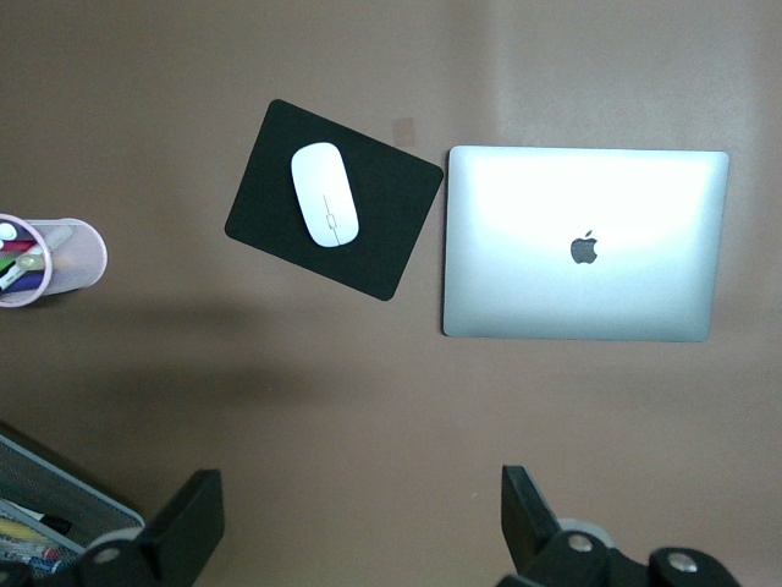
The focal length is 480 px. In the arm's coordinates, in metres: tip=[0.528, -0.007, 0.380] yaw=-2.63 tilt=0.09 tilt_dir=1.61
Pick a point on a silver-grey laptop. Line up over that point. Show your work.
Silver-grey laptop: pixel (574, 243)
Where the gripper would land: (398, 298)
Error right in the picture ≈ 0.196 m
Error up in the picture ≈ 0.057 m
Picture right, in the arm's axes = (cos(yaw), sin(yaw)) = (cos(-2.63), sin(-2.63)) = (-0.872, -0.490)
Picture up, in the arm's axes = (-sin(yaw), cos(yaw)) = (0.490, -0.872)
Move = error right × picture right + error up × picture up = 0.196 × (-0.872, -0.490) + 0.057 × (0.490, -0.872) = (-0.143, -0.146) m
Target = tip + move = (0.528, -0.007) + (-0.143, -0.146) = (0.385, -0.153) m
Distance to move = √((-0.143)² + (-0.146)²) = 0.204 m
Already lined up (within 0.02 m)? 0.204 ≥ 0.02, so no
